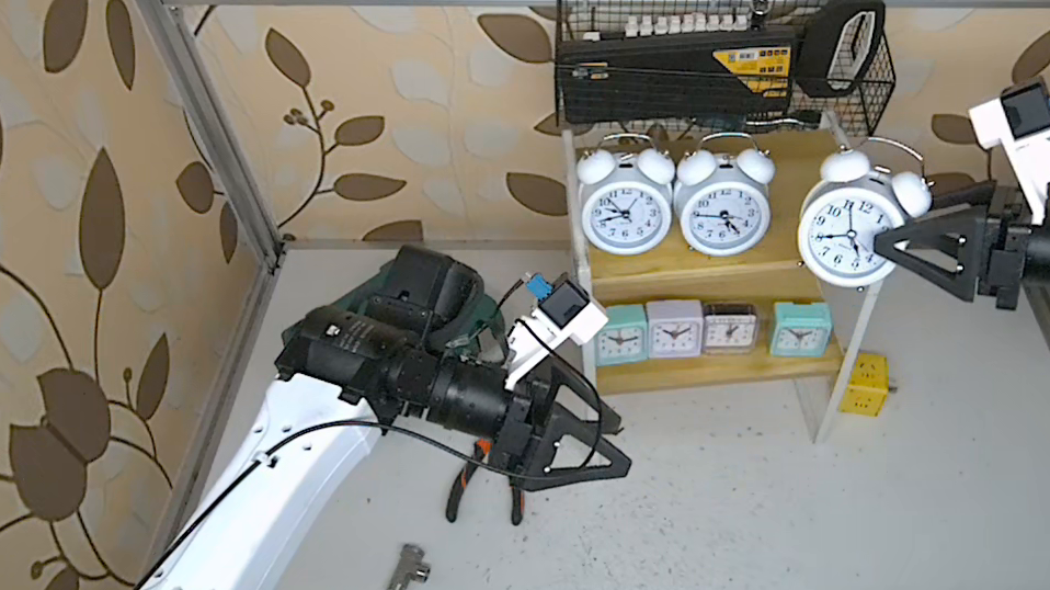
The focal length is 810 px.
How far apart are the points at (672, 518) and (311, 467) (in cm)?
56.1
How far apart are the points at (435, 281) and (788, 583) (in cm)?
55.8
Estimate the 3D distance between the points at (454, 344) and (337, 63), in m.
0.594
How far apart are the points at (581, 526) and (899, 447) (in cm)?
40.7
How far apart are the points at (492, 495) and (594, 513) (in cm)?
12.5
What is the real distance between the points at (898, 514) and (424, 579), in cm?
57.9
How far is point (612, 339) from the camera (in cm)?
87.2
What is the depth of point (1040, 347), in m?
1.123
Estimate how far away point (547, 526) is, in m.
0.945
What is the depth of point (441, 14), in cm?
97.6
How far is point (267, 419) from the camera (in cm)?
48.7
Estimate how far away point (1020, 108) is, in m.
0.530
